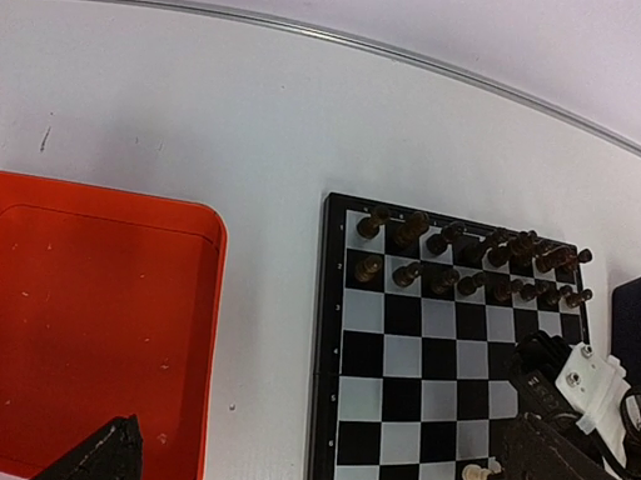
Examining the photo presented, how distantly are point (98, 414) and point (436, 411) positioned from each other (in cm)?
23.9

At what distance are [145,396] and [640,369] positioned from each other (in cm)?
44.9

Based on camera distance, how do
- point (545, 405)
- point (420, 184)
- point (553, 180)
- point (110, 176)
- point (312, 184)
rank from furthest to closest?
point (553, 180), point (420, 184), point (312, 184), point (110, 176), point (545, 405)

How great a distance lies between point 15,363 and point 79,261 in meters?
0.09

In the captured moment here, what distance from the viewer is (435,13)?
0.43m

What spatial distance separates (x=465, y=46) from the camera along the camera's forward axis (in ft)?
1.57

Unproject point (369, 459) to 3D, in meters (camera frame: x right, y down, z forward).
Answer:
(0.034, 0.152, 0.267)

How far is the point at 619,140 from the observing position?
1.921 feet

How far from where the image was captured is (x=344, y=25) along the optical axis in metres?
0.46

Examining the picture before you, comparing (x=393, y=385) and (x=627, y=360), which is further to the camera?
(x=627, y=360)

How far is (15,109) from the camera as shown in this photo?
30.1cm

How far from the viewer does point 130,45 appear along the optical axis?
0.36 metres

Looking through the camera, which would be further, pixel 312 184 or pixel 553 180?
pixel 553 180

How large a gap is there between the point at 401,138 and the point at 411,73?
10.3cm

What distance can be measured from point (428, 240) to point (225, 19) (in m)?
0.32

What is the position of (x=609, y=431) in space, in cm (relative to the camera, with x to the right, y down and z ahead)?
(15.4, 10.4, 17.7)

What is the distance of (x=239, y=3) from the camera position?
431 mm

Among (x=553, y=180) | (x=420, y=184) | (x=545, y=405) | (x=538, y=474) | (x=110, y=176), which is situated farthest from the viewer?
(x=553, y=180)

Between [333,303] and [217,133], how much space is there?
17.3 cm

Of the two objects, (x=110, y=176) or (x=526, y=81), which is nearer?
(x=110, y=176)

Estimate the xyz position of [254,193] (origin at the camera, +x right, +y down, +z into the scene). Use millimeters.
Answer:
(-53, -37, 337)

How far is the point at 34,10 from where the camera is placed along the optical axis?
0.34 metres

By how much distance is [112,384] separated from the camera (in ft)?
0.82
